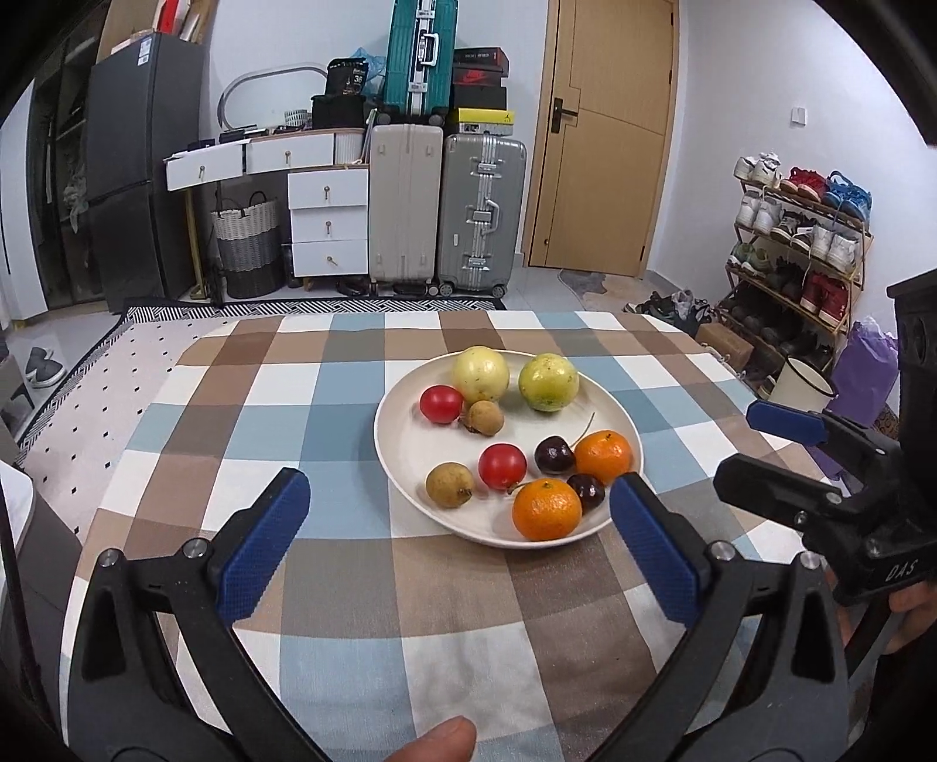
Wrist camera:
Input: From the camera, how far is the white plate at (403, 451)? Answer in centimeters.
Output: 28.7 centimeters.
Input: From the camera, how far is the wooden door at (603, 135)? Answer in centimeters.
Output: 205.7 centimeters.
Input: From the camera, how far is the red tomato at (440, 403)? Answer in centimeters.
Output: 31.0 centimeters.
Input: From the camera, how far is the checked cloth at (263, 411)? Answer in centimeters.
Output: 31.5 centimeters.
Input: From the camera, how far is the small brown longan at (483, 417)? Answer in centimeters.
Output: 30.4 centimeters.
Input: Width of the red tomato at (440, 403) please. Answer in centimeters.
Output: 4.0 centimeters.
